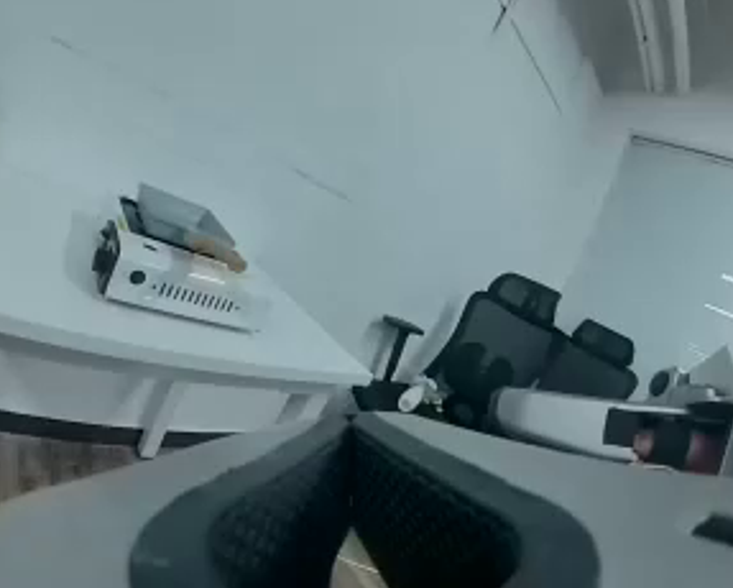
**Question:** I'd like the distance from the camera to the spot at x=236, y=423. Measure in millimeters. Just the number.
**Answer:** 1455

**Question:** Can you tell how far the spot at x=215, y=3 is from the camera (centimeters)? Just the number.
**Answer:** 75.2

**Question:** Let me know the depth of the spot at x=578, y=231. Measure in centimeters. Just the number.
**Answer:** 240.0

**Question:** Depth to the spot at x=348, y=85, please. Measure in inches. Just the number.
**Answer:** 43.6

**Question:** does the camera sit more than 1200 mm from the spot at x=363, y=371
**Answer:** nope

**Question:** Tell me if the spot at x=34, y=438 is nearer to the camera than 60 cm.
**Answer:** nope

